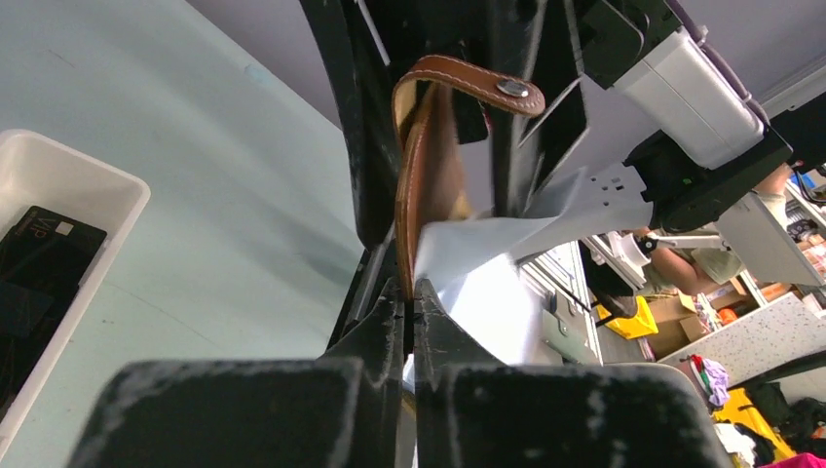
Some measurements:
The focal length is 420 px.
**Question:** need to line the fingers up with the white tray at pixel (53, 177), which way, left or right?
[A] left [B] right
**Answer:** [A]

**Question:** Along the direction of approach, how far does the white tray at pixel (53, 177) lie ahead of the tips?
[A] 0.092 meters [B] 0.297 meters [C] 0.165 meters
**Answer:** [C]

